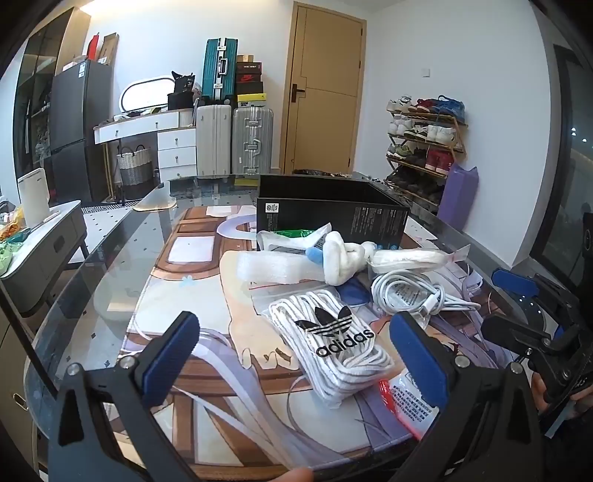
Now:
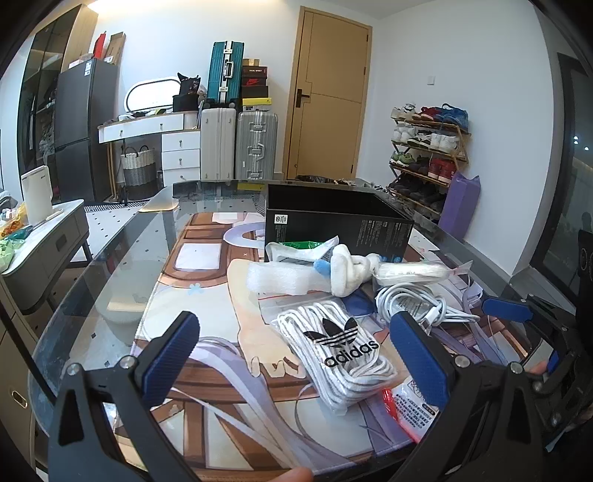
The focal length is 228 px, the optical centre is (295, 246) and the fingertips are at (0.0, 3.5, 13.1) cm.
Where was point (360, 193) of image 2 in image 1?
[354, 181]
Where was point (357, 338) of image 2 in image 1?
[351, 327]
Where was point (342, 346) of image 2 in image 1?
[335, 335]
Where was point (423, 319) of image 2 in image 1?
[421, 307]
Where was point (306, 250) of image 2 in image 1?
[299, 238]
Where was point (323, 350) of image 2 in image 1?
[315, 339]
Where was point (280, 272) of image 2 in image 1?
[271, 260]
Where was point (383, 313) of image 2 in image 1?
[379, 302]
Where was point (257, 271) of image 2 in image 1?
[246, 260]
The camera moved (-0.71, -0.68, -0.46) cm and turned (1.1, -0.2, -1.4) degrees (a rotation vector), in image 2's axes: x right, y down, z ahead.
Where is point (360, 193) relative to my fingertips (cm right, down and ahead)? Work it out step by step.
Match in image 1: (354, 181)
Lens distortion: small
Without the rotation = (354, 181) rotated by (-1.1, 0.2, 1.4) degrees = (356, 187)
Parallax in y = 187 − 193 = -6 px, too small to triangulate
Depth by eye ≈ 33.6 cm
Right of the camera ≈ 10.0 cm
Down from the camera ≈ -8.2 cm
From the fingertips = (right, down, depth) − fingertips = (10.0, -8.2, 33.6) − (0.0, 3.5, 13.1) = (10.0, -11.7, 20.5) cm
Would the fingertips close on that exact spot? no
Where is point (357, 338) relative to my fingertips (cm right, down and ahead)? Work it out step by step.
Match in image 1: (351, 327)
Lens distortion: small
Without the rotation = (351, 327) rotated by (-1.1, 0.2, 1.4) degrees = (350, 333)
Parallax in x = 350 − 357 = -7 px, too small to triangulate
Depth by eye ≈ 15.3 cm
Right of the camera ≈ 4.5 cm
Down from the camera ≈ 6.7 cm
From the fingertips = (right, down, depth) − fingertips = (4.5, 6.7, 15.3) − (0.0, 3.5, 13.1) = (4.5, 3.2, 2.2) cm
Would the fingertips close on that exact spot? no
